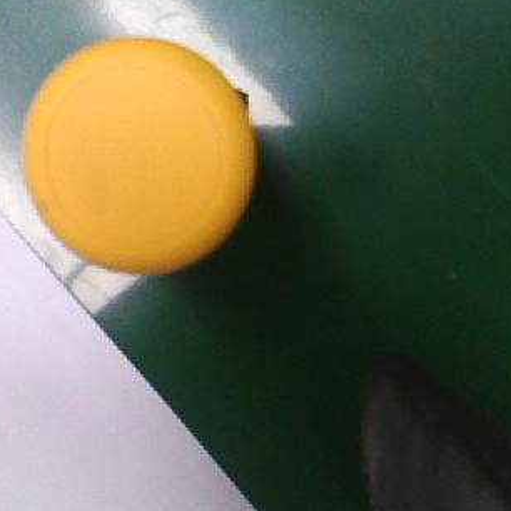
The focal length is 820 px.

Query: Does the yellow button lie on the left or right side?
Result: left
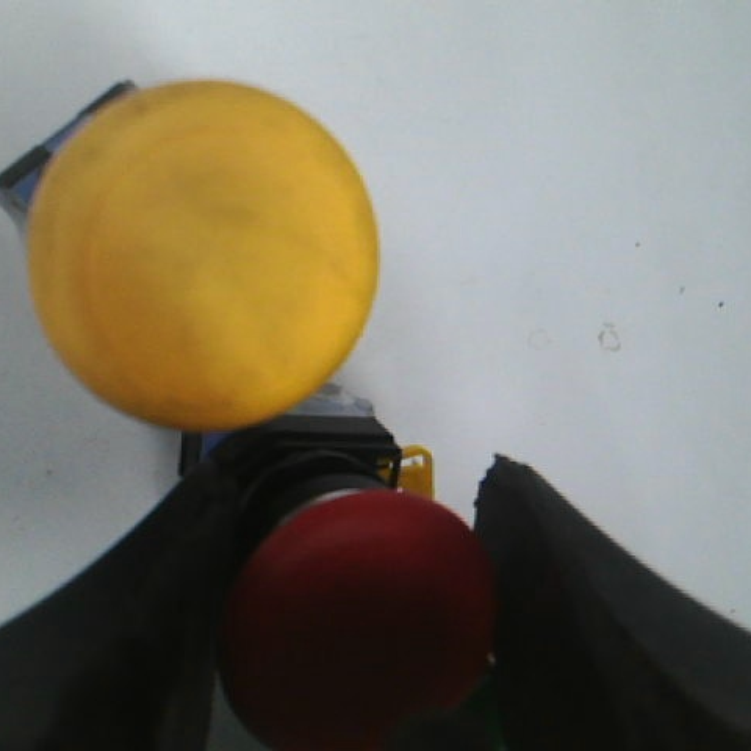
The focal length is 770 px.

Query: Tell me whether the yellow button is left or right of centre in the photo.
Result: left
